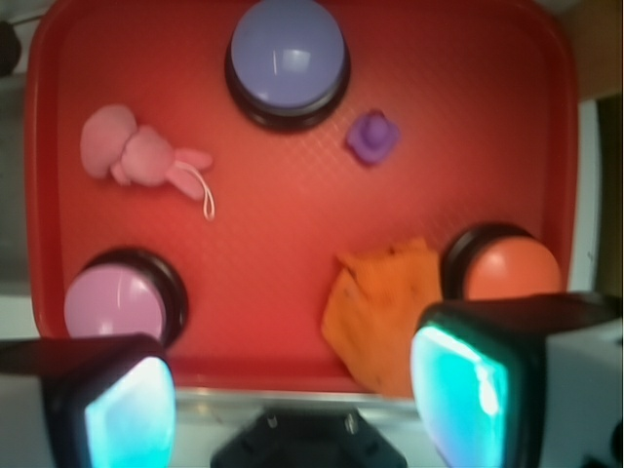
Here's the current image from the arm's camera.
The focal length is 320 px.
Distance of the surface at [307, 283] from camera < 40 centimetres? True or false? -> True.
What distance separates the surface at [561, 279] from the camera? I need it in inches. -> Approximately 9.2 inches.
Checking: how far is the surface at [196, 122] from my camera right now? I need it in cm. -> Approximately 22.8 centimetres.
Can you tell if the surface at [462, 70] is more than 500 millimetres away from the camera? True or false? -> False.
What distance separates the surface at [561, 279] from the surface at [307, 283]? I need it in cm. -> Approximately 19.5 centimetres.
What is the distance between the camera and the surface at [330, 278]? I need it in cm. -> Approximately 23.9 centimetres.
